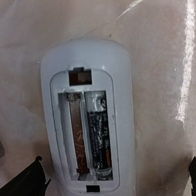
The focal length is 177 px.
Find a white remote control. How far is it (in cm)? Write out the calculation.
Pixel: (122, 129)
Opposite edges: (46, 125), (133, 120)
Size in the image = sqrt((133 - 46)^2 + (125 - 120)^2) = 87 px
Physical size: about 4.2 cm
Distance from the camera = focal length * physical size / size in the image = 177 * 4.2 / 87 = 8.5 cm
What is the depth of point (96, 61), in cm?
7.7
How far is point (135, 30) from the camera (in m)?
0.093
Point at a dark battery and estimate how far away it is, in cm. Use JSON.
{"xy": [98, 136], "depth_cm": 7.9}
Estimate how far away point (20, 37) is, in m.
0.094
